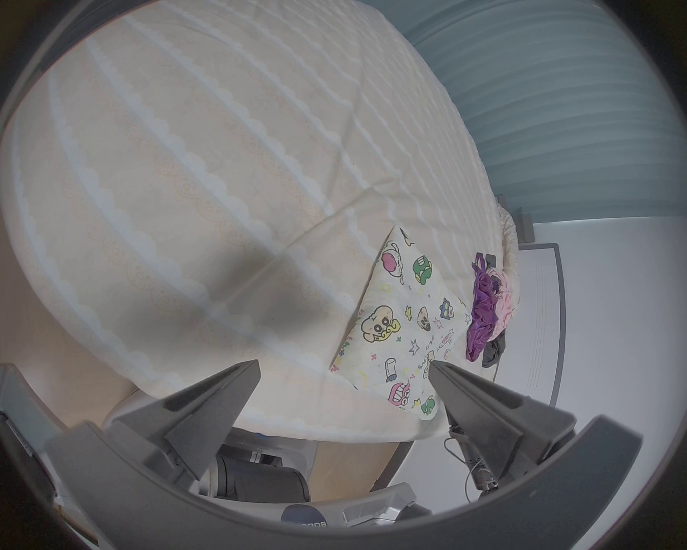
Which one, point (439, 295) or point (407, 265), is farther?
point (439, 295)

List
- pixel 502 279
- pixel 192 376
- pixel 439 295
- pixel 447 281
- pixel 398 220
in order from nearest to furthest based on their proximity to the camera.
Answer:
1. pixel 192 376
2. pixel 398 220
3. pixel 439 295
4. pixel 447 281
5. pixel 502 279

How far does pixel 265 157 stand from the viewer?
6.27 inches

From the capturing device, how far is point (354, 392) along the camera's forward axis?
221 millimetres

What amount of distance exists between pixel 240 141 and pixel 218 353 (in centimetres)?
19.8

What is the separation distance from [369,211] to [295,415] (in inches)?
10.43

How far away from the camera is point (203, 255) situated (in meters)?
0.128

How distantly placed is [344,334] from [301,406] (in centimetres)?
9.7

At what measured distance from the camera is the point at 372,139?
25.4 centimetres

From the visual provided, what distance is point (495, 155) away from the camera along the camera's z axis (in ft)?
3.203

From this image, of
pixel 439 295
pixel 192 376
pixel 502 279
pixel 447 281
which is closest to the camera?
pixel 192 376

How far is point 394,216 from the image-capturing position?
27.4 centimetres

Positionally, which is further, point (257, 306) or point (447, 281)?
point (447, 281)

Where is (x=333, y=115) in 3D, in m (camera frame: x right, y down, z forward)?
(-0.014, -0.221, 0.209)

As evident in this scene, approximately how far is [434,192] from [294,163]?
334 millimetres

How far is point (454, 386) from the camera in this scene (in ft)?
0.220

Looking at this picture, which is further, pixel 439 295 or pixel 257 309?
pixel 439 295

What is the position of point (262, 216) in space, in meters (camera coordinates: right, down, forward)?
(-0.075, -0.055, 0.159)

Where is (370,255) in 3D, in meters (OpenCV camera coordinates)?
(0.035, -0.026, 0.241)

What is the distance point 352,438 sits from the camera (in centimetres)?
22.4

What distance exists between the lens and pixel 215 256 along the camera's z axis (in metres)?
0.135

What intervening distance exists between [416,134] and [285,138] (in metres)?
0.345

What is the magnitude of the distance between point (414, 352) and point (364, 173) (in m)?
0.259
